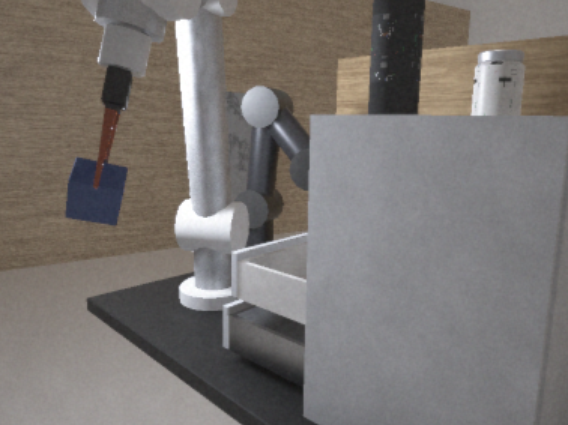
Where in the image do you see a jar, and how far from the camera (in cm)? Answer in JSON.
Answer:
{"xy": [498, 83], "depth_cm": 62.2}

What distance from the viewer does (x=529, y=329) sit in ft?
1.299

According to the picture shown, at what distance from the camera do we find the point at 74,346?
2298 millimetres

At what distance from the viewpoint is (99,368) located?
209.4 centimetres

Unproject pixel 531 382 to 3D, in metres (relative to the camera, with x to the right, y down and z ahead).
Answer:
(0.218, 0.149, 0.401)

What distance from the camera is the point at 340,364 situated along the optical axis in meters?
0.549

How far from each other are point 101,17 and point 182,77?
0.973 ft

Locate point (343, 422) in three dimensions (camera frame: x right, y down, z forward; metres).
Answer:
(0.072, 0.253, 0.558)

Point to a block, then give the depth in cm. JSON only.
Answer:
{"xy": [92, 197], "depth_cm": 58.4}

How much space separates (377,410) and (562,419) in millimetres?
206

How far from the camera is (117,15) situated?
1.793 feet

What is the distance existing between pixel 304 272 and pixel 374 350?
308 mm

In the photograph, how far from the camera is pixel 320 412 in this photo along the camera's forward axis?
0.582 meters

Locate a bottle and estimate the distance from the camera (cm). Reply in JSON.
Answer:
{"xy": [397, 23], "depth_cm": 50.7}

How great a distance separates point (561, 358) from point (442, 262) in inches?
6.03

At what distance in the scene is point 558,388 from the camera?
457mm

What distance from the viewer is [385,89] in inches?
20.64
